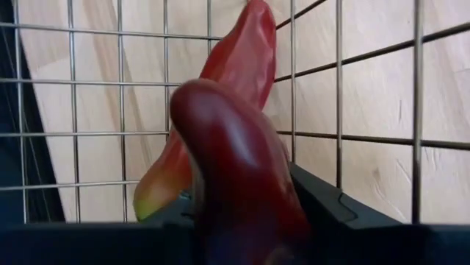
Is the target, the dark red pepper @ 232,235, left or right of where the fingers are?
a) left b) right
a
